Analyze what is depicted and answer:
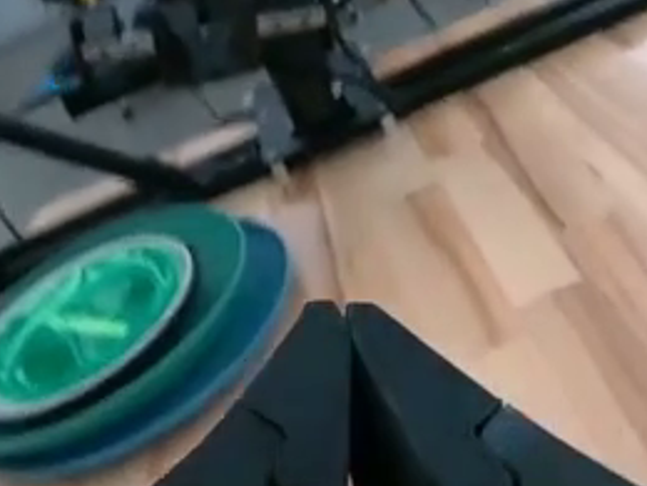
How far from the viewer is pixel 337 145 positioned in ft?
2.421

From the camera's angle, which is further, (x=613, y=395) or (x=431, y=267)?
(x=431, y=267)

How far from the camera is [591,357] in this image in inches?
16.26

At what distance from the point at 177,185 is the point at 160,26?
0.248 m

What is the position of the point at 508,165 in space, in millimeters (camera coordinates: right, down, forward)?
(135, -57, 597)

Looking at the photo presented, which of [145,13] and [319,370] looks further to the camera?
[145,13]

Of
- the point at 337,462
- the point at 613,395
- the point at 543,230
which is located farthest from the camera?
the point at 543,230

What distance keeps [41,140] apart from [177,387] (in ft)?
1.127

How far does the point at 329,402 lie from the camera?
0.250ft

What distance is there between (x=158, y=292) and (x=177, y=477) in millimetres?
528

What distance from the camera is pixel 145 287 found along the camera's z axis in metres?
0.595

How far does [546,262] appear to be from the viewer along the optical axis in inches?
19.32

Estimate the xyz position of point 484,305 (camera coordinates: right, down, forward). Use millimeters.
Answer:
(93, 36, 480)

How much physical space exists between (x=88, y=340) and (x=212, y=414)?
14.0cm

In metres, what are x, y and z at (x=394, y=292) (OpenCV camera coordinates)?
(0.044, 0.031, 0.522)

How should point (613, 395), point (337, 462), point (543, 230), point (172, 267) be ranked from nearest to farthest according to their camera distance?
1. point (337, 462)
2. point (613, 395)
3. point (543, 230)
4. point (172, 267)

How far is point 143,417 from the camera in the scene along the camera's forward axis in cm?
48.4

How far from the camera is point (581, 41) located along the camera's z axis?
725mm

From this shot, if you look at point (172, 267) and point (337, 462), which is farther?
point (172, 267)

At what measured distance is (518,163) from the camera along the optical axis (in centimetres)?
59.5

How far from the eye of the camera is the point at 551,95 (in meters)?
0.662

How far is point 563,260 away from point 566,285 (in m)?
0.023

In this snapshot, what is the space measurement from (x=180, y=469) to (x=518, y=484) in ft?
0.084
